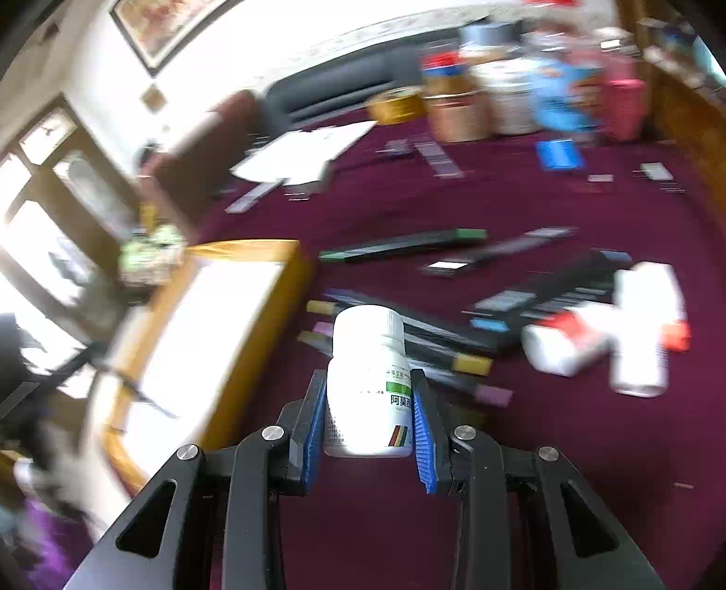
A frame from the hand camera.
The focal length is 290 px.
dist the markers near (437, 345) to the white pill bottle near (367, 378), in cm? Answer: Approximately 10.9 centimetres.
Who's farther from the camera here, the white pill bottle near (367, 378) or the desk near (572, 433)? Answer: That would be the desk.
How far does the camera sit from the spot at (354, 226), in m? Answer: Somewhere near 0.321 metres.
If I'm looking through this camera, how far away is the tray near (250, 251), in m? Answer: The tray near (250, 251) sits about 0.325 metres away.
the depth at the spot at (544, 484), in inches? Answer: I'd say 1.9 inches.
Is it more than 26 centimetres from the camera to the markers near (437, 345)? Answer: No
